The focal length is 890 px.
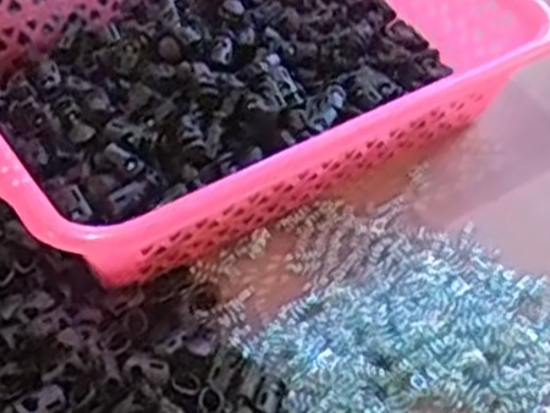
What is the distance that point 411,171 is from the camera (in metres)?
0.506

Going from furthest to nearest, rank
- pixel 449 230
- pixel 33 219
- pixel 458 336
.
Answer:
pixel 449 230, pixel 458 336, pixel 33 219

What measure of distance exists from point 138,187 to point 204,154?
0.039 m

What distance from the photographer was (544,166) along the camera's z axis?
532 mm

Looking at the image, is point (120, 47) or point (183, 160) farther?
point (120, 47)

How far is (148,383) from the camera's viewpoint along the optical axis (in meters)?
0.382

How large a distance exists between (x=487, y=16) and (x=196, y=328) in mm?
263

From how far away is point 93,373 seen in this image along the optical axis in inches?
14.95

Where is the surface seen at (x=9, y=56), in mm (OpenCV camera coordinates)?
(-153, -86, 522)

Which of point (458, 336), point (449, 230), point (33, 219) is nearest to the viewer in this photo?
point (33, 219)

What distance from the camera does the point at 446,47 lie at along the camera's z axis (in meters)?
0.555

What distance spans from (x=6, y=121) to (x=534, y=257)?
0.954ft

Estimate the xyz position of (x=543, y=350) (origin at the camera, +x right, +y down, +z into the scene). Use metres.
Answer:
(0.129, 0.069, 0.422)

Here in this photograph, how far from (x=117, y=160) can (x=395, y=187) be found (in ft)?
0.511

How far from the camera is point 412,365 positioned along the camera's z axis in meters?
0.406

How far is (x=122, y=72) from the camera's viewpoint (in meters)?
0.495

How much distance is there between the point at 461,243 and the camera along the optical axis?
0.470 meters

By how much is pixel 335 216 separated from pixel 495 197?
97 mm

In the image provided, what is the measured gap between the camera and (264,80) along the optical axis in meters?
0.484

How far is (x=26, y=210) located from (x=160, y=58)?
154 millimetres

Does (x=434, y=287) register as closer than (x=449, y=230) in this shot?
Yes

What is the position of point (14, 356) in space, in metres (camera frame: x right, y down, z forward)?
(-0.110, 0.063, 0.383)

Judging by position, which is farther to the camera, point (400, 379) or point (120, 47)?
point (120, 47)
